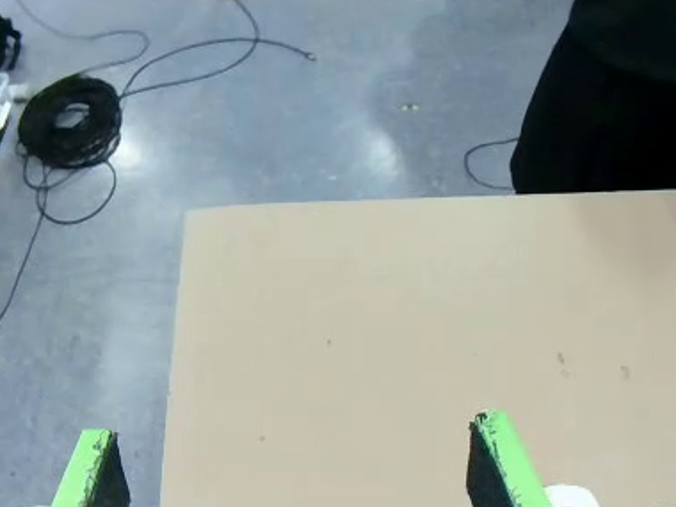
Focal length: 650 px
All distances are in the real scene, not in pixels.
How far apart, point to point, are point (x=445, y=262) and point (x=134, y=72)? No need to be exact. Reply in plain English.
Answer: About 1.9 m.
From point (x=515, y=47), how far is point (x=123, y=365)? No need to be exact. Reply in plain English.
Answer: Just about 1.7 m.
Say the depth of point (x=168, y=217). No need to be exact. Reply in plain English.
Answer: About 1.8 m.
Measure how much further back point (x=515, y=47) is relative to point (x=445, y=262). No need to be exact. Reply in plain English.
Answer: Point (x=515, y=47) is 1.6 m farther back.
depth from camera for point (x=123, y=365)
No need to be exact. Reply in plain English.
Answer: 1.6 m.
Which is more close to camera, point (x=376, y=50) or point (x=59, y=468)? Reply in plain English.
Answer: That's point (x=59, y=468).
Need depth of point (x=134, y=72) from the camera. No need to be exact. Reply in plain English.
Answer: It's roughly 2.2 m from the lens.
